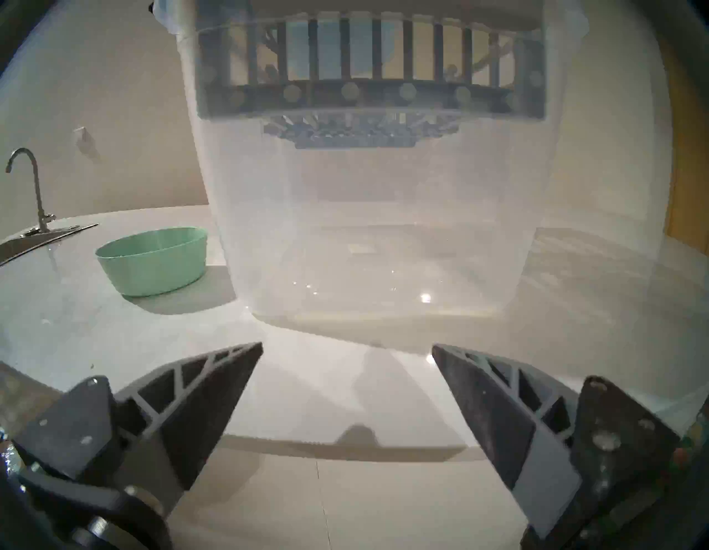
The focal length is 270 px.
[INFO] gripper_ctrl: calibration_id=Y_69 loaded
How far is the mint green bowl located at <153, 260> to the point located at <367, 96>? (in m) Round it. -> approx. 0.22 m
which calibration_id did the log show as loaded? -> The log shows calibration_id Y_69.
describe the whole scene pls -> A two-finger gripper faces a glossy white counter where a large translucent bin stands, with a dark slatted rack-like piece at its top. A light green bowl sits to the left of the bin, and a curved metal faucet and sink are further back on the left. The wall behind is plain and beige, and tiled floor shows below the counter edge.
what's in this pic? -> A wrist-camera view of a white counter with a translucent plastic bin, a green bowl and a faucet by a sink, with two gripper fingers in front.
